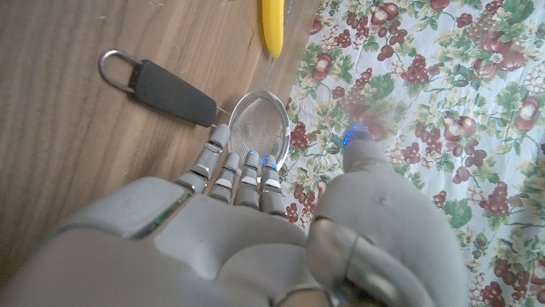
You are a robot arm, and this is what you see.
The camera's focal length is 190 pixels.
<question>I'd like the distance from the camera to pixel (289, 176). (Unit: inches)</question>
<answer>I'd estimate 25.6 inches.</answer>
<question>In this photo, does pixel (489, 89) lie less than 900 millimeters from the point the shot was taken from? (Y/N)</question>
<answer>Y</answer>
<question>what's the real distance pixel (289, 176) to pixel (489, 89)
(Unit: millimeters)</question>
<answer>Around 639 millimeters.</answer>
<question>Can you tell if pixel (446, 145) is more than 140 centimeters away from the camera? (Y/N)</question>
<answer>N</answer>
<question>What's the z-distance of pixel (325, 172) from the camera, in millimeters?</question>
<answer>Roughly 633 millimeters.</answer>
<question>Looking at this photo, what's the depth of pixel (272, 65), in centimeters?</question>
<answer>42.3 centimeters or so.</answer>
